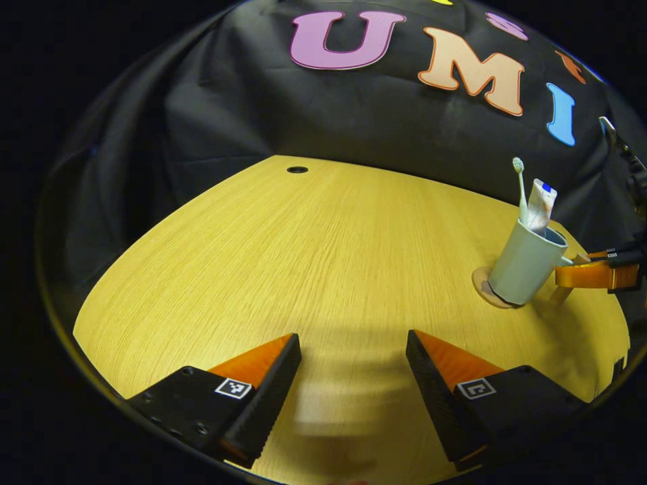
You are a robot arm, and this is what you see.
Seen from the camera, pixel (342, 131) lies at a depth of 52.6 cm.
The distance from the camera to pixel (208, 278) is 19.5 cm.
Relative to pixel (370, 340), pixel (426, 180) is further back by 39.6 cm.
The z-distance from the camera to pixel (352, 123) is 50.6 cm.
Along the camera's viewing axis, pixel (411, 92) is 41.6 cm out.
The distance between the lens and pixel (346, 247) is 24.8 cm.
